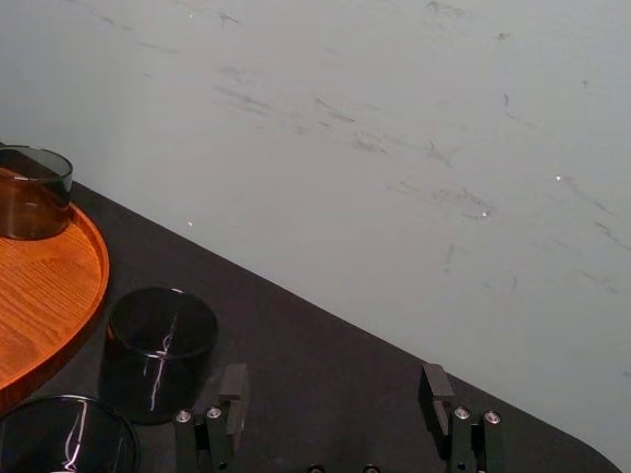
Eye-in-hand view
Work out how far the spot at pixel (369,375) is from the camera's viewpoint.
Approximately 40 cm.
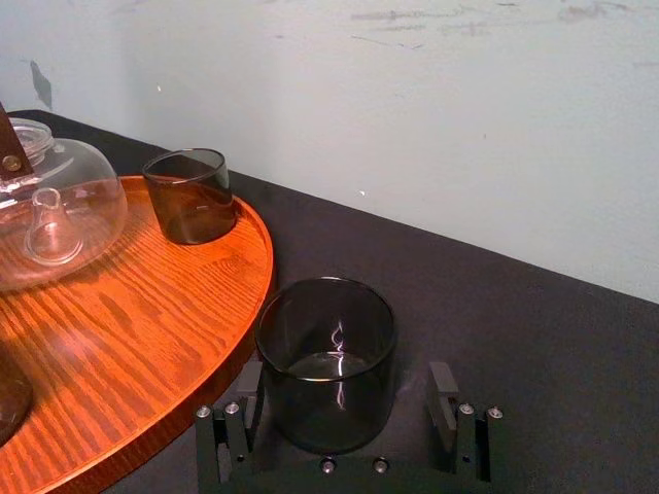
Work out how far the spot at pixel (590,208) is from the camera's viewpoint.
Approximately 30 cm.
